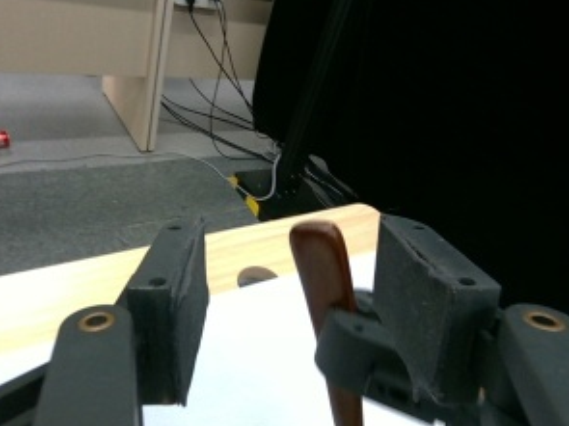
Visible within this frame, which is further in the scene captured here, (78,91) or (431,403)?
(78,91)

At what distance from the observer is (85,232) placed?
1281 mm

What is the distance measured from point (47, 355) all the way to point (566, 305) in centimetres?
122.4

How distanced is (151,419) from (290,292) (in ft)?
0.58

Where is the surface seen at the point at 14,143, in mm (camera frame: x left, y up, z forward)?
(1024, 264, 1515)

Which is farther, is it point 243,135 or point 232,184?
point 243,135

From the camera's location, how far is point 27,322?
0.32 meters

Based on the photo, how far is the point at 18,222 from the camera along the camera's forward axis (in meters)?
1.23

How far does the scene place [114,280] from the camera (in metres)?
0.38

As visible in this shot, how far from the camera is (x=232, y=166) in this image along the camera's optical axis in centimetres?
183.1

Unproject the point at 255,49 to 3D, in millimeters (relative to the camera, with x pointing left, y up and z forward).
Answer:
(119, 658, 1681)

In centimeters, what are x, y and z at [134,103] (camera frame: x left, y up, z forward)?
(62.8, 45.8, 170.7)

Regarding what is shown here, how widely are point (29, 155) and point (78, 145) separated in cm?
19.0

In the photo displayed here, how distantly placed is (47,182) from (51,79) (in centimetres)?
84.6

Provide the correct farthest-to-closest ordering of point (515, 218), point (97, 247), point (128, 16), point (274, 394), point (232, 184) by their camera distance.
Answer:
point (232, 184) > point (128, 16) > point (97, 247) > point (515, 218) > point (274, 394)

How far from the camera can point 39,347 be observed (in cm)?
29.2

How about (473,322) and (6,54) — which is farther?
(6,54)

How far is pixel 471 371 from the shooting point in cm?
7.7

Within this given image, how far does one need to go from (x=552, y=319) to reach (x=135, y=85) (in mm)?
1779

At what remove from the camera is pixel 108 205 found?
4.628 feet

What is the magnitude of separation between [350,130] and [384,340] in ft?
4.70

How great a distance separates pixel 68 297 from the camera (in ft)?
1.16

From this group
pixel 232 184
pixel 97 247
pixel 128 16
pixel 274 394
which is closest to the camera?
pixel 274 394
